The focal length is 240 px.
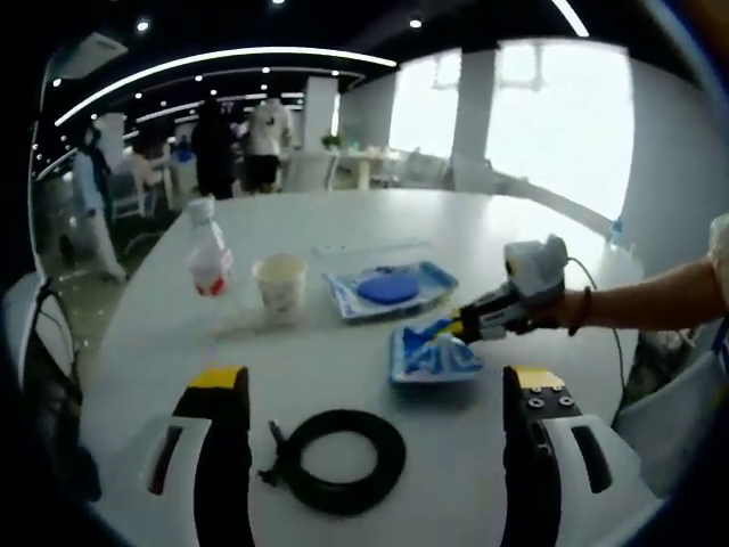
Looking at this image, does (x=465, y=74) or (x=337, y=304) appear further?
(x=465, y=74)

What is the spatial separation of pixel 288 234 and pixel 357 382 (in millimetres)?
437

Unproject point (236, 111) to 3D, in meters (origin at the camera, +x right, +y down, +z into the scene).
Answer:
(-1.611, -1.818, 2.040)

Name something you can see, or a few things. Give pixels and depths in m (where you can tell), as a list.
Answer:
- paper cup (279, 280)
- coiled black cable (340, 458)
- white round table (342, 365): 0.263 m
- plastic water bottle (207, 255)
- packet (435, 353): 0.248 m

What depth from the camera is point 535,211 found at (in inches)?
51.61

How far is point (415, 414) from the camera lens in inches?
8.38

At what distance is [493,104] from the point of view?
2118 mm

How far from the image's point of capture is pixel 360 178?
363.3cm

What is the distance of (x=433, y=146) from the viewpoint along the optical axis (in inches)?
129.40

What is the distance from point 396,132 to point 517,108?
250.4cm

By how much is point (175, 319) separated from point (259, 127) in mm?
2397

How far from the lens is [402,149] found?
12.884ft

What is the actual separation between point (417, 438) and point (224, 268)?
277 mm

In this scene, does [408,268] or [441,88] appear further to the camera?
[441,88]

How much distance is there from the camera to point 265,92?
442.9cm

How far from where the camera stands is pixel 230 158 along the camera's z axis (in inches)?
74.28

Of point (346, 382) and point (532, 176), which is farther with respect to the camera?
point (532, 176)

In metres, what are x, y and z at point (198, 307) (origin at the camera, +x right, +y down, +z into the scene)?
(-0.279, 0.064, 0.306)
